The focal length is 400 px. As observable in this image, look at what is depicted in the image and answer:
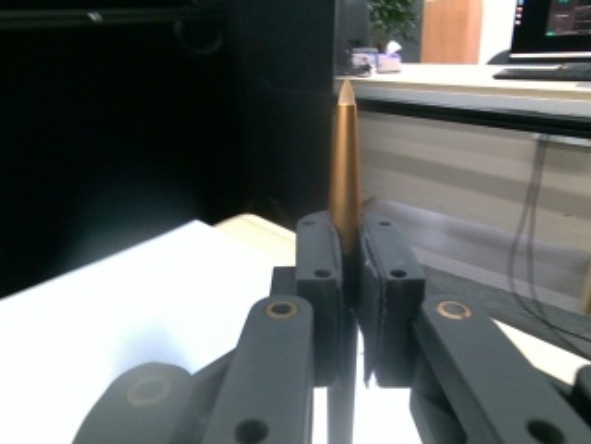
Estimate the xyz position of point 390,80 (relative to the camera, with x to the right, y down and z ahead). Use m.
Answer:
(0.363, -0.538, 1.512)

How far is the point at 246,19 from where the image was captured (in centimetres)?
139.7

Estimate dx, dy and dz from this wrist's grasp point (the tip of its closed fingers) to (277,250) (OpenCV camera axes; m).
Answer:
(-0.038, 0.037, 0.496)

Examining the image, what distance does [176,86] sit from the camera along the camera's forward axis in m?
1.408

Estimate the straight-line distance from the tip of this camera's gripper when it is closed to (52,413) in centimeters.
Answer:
36.3

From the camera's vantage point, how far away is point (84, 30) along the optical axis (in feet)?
3.843

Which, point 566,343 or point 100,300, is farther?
point 566,343

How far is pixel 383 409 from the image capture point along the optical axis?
0.327 meters

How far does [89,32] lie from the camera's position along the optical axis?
46.56 inches

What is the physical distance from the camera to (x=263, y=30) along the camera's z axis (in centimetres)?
137.3

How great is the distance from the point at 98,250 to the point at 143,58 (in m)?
0.649

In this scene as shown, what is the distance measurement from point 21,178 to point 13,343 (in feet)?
2.932

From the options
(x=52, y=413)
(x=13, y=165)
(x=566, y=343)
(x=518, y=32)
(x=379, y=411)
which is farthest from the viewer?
(x=518, y=32)

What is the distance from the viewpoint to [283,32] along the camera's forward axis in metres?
1.329

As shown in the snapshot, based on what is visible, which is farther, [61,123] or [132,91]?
[132,91]

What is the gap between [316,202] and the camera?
1.511 meters

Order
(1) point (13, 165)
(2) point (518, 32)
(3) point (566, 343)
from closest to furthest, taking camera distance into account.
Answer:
(1) point (13, 165), (3) point (566, 343), (2) point (518, 32)

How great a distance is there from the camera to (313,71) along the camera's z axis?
52.06 inches

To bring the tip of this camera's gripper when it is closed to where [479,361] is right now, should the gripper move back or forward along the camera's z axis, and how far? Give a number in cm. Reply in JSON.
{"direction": "back", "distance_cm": 5.6}

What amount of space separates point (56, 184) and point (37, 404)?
1021mm

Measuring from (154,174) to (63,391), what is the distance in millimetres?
1141

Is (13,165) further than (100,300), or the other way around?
(13,165)

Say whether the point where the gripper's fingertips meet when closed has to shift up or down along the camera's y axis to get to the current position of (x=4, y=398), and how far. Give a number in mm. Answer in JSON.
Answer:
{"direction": "down", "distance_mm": 154}

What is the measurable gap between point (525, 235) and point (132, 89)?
4.602ft

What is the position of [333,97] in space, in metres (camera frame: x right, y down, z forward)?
(0.123, -0.401, 1.284)

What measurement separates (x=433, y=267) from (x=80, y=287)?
150.3cm

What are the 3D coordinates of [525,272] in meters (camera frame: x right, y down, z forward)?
(0.860, 0.190, 1.467)
